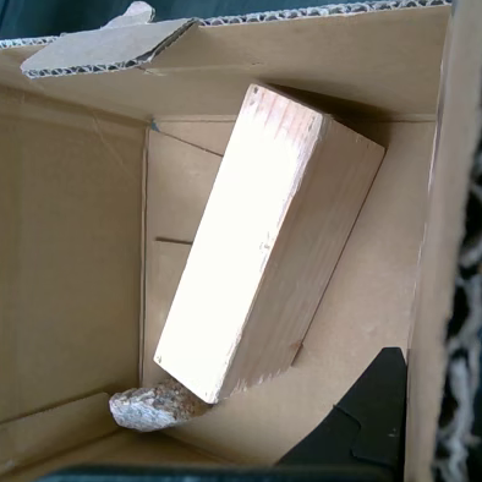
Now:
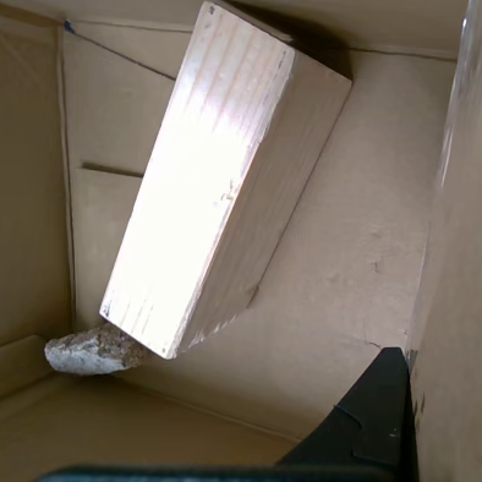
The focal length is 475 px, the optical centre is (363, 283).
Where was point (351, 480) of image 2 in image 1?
on the gripper
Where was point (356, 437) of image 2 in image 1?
on the gripper
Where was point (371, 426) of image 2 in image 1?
on the gripper
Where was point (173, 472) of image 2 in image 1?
on the gripper
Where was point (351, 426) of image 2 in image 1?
on the gripper
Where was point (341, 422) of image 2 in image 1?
on the gripper
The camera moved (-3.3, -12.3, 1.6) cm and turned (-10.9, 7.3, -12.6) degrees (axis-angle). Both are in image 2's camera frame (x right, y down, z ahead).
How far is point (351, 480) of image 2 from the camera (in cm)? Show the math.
Same point in image 1: it moves with the camera, so can't triangulate
Depth by eye ≈ 3.4 cm
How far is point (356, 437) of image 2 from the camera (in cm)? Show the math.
Same point in image 1: it moves with the camera, so can't triangulate
Depth by eye ≈ 6.3 cm
